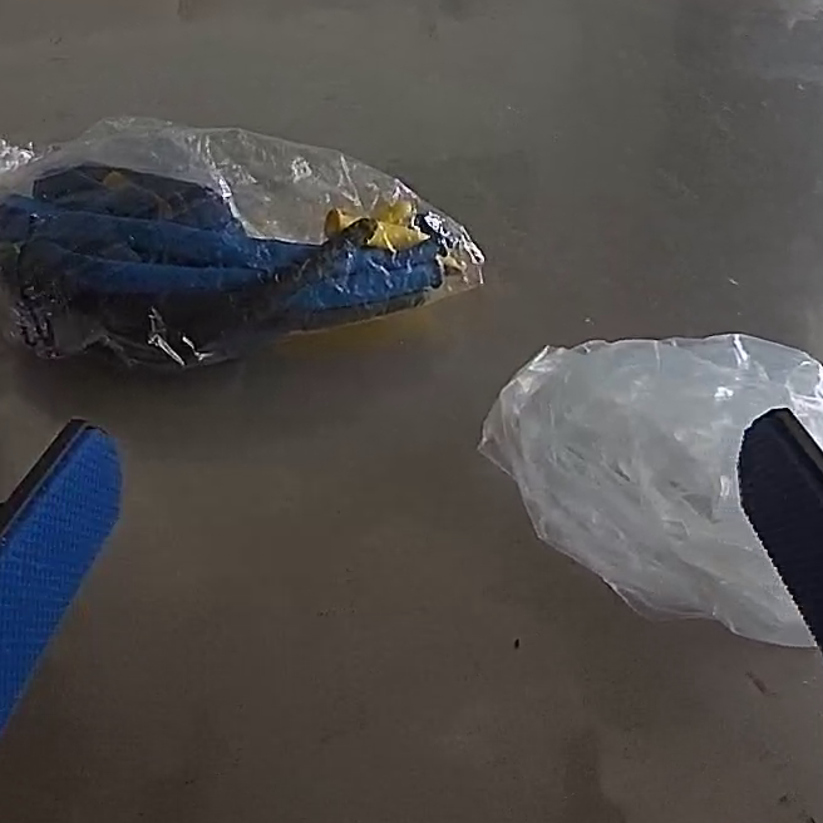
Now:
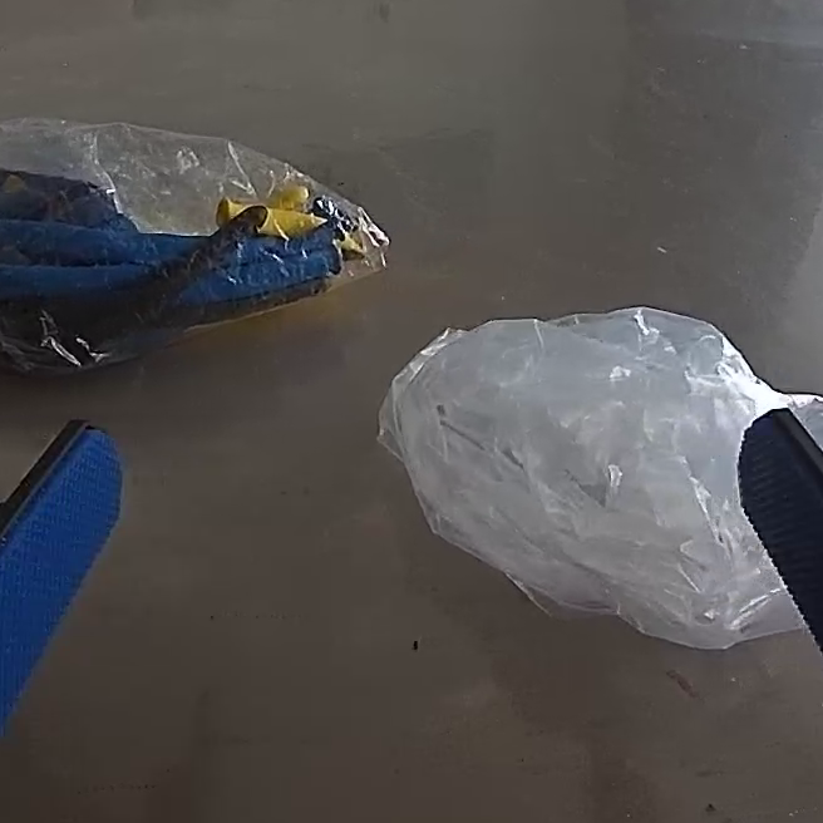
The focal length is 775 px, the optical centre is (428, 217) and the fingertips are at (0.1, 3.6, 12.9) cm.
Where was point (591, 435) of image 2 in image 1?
[703, 449]
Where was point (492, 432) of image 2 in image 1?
[597, 446]
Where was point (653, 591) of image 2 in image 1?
[754, 593]
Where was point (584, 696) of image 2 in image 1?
[661, 695]
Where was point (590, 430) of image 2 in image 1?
[702, 445]
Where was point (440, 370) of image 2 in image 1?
[561, 385]
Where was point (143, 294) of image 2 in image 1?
[252, 297]
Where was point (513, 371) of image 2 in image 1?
[627, 389]
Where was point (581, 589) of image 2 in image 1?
[678, 592]
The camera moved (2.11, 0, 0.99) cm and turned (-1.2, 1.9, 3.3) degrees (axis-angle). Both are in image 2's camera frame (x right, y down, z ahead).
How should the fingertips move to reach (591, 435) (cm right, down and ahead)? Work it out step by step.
Same point in image 1: (703, 449)
Lens distortion: too large to triangulate
Estimated depth ≈ 13.9 cm
Right of the camera ≈ 3.1 cm
Down from the camera ≈ 4.1 cm
Offset = (right, down, depth) - fingertips = (3.1, 4.1, 13.9) - (0.1, 3.6, 12.9) = (3.0, 0.5, 1.0) cm
Between the fingers? maybe
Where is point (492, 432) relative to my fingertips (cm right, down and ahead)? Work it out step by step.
Same point in image 1: (597, 446)
Lens distortion: too large to triangulate
Estimated depth ≈ 14.5 cm
Right of the camera = (x - centre x) * depth / focal length = (492 - 428) * 14.5 / 775 = 1.2 cm
Down from the camera = (y - centre y) * depth / focal length = (432 - 217) * 14.5 / 775 = 4.0 cm
Offset = (right, down, depth) - fingertips = (1.2, 4.0, 14.5) - (0.1, 3.6, 12.9) = (1.1, 0.4, 1.6) cm
Between the fingers? maybe
